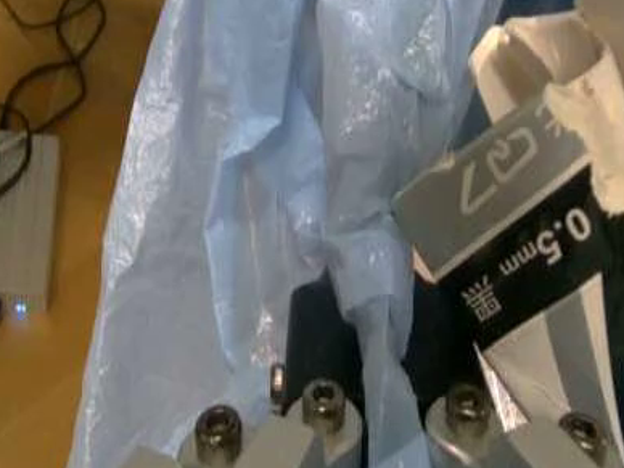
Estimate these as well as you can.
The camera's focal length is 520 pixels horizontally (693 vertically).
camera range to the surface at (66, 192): 963 millimeters
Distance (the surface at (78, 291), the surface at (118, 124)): 296 millimeters
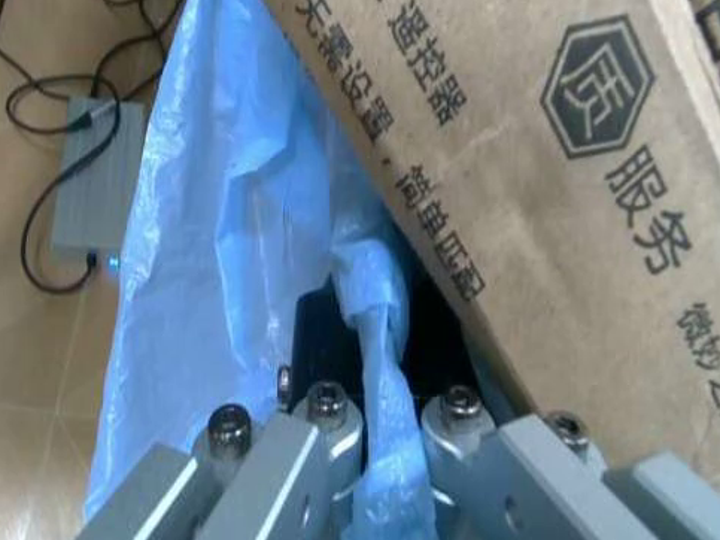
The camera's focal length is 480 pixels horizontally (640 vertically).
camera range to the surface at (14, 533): 630 millimeters
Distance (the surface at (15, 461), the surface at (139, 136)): 465 millimeters
